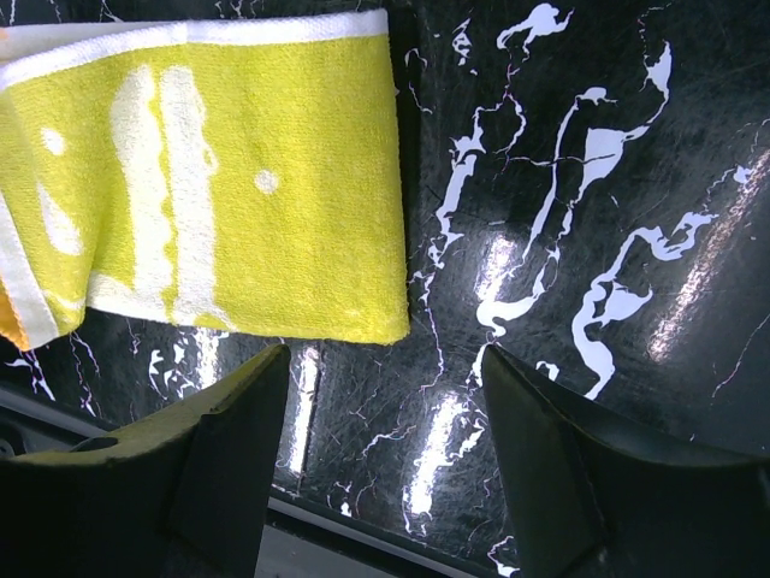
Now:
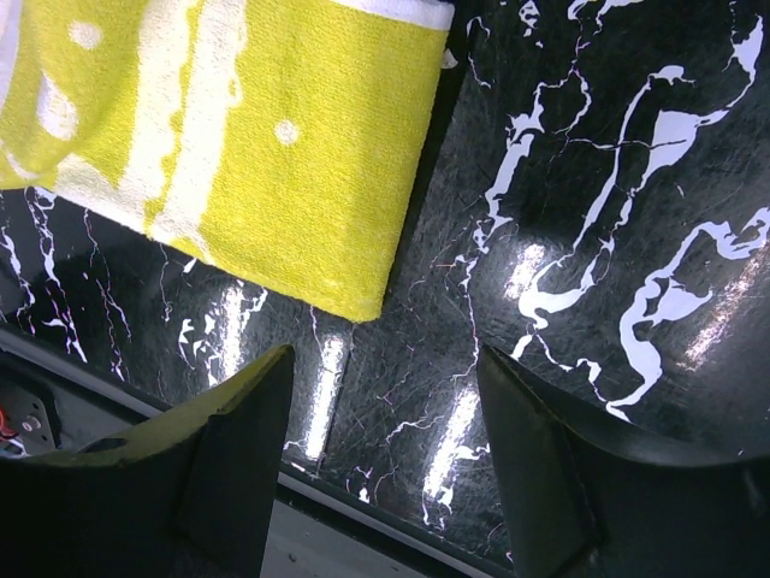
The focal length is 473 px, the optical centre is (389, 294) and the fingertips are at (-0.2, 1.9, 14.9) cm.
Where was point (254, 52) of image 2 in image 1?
[215, 117]
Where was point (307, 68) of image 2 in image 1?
[266, 114]
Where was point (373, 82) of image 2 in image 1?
[330, 104]
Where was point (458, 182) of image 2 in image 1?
[410, 203]
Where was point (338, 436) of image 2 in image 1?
[316, 453]
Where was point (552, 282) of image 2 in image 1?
[506, 291]
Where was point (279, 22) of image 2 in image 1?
[227, 82]
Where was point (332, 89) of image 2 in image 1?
[295, 125]
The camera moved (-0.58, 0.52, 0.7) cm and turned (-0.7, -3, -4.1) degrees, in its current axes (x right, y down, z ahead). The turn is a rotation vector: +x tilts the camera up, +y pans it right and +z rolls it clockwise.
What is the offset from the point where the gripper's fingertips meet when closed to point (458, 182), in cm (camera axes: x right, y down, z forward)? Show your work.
In image 1: (410, 203)
Lens distortion: small
Corrected for the turn = (410, 203) rotated by (0.7, 3, 4.1) degrees = (442, 199)
Parallax in y = 199 - 182 = 17 px
Pixels from centre = 199 - 294 = -95 px
Depth = (focal length * move down - pixels from centre * move ahead) / parallax = (473 * 0.52 - (-95) * 0.7) / 17 = (245.96 - (-66.5)) / 17 = 312.46 / 17 = 18.4 cm
Right of the camera = (x - centre x) * depth / focal length = (458 - 389) * 18.4 / 473 = 2.7 cm
Down from the camera = (y - centre y) * depth / focal length = (182 - 294) * 18.4 / 473 = -4.4 cm
Offset = (right, down, depth) - fingertips = (2.7, -4.4, 18.4) - (-0.2, 1.9, 14.9) = (2.9, -6.3, 3.5) cm
Would closing now pinch that exact spot? no
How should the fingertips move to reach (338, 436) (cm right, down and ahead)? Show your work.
In image 1: (316, 453)
Lens distortion: small
Corrected for the turn = (316, 453) rotated by (0.7, 3, 4.1) degrees = (331, 441)
Parallax in x = 331 - 338 = -7 px, too small to triangulate
Estimated depth: about 28.1 cm
Right of the camera = (x - centre x) * depth / focal length = (338 - 389) * 28.1 / 473 = -3.0 cm
Down from the camera = (y - centre y) * depth / focal length = (436 - 294) * 28.1 / 473 = 8.4 cm
Offset = (right, down, depth) - fingertips = (-3.0, 8.4, 28.1) - (-0.2, 1.9, 14.9) = (-2.8, 6.5, 13.2) cm
Would closing now pinch that exact spot? no
